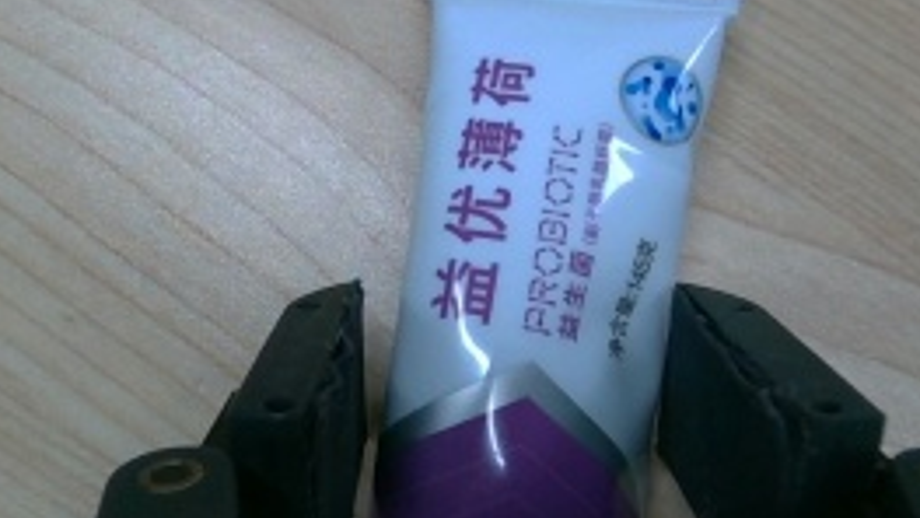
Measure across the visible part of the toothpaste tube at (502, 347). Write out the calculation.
True size ≈ 3.2 cm
Edge pixels: (399, 335), (659, 367)
Size in pixels = √((659 − 399)² + (367 − 335)²) = 262 px
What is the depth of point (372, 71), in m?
0.122
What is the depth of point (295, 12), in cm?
12.4
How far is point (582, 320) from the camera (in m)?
0.097
